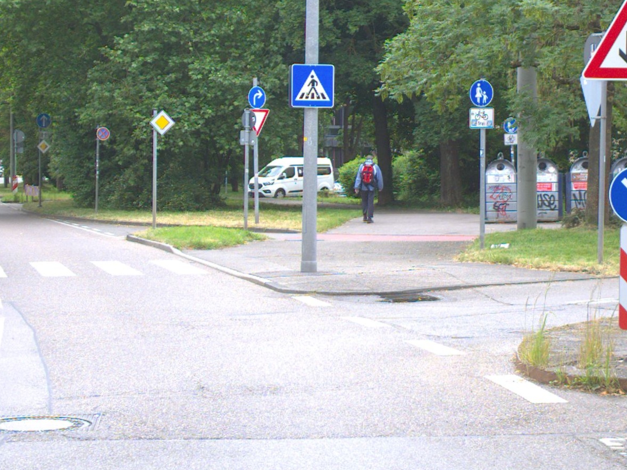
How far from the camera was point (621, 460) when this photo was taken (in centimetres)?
980

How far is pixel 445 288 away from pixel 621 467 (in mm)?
13477

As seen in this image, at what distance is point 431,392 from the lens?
12671 mm

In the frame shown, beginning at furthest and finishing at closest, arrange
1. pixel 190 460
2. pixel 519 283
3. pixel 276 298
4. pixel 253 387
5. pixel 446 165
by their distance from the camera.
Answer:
pixel 446 165 → pixel 519 283 → pixel 276 298 → pixel 253 387 → pixel 190 460

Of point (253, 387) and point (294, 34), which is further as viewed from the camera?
point (294, 34)

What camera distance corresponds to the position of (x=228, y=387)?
13.1 m

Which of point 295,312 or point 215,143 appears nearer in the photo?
point 295,312

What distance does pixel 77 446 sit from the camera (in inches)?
407

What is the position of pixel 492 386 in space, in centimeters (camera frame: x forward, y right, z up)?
(1298, 128, -107)

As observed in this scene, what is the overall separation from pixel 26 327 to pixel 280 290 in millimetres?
5821

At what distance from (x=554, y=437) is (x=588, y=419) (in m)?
0.91

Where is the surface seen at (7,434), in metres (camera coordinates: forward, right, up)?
(10.84, -1.81, -1.17)

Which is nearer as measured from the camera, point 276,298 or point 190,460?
point 190,460

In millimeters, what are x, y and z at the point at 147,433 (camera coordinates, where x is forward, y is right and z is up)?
(10628, -962, -1146)

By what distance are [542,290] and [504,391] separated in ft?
35.2

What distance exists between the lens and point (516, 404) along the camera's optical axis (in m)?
12.2

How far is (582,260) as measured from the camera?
26.5 m

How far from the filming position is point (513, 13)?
29958mm

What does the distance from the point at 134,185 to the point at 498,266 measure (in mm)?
37326

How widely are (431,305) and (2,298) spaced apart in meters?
5.31

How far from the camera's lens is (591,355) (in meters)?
13.2

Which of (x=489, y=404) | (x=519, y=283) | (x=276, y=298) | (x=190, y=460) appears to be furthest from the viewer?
(x=519, y=283)

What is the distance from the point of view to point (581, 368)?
1313cm
